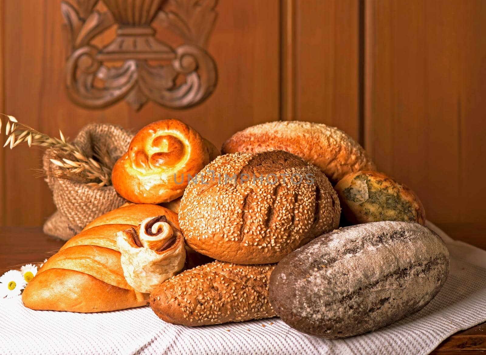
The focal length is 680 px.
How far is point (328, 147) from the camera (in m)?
1.012
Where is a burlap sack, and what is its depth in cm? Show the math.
Position in the image: (78, 193)
Edges: (59, 237), (110, 124)
Size in pixels = √((110 − 59)² + (237 − 124)²) = 124 px
Real size ≈ 21.0 cm
Distance from the camera = focal length × real size ÷ size in pixels = 680 × 21.0 ÷ 124 = 115.2 cm
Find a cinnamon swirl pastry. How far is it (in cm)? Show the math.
Position in the image: (161, 162)
Edges: (117, 191), (200, 136)
Size in pixels = √((200 − 117)² + (191 − 136)²) = 100 px
Real size ≈ 13.8 cm
Distance from the camera = focal length × real size ÷ size in pixels = 680 × 13.8 ÷ 100 = 93.8 cm
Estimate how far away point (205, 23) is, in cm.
155.5
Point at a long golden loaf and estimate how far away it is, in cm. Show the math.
Position in the image: (92, 267)
Edges: (39, 309), (163, 207)
Size in pixels = √((163 − 39)² + (309 − 207)²) = 161 px
Real size ≈ 19.8 cm
Distance from the camera = focal length × real size ÷ size in pixels = 680 × 19.8 ÷ 161 = 83.6 cm
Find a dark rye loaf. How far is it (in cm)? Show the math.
Position in the image: (359, 278)
Edges: (271, 301), (448, 253)
Size in pixels = √((448 − 271)² + (301 − 253)²) = 183 px
Real size ≈ 20.4 cm
Distance from the camera = focal length × real size ÷ size in pixels = 680 × 20.4 ÷ 183 = 75.8 cm
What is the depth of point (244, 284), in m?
0.798
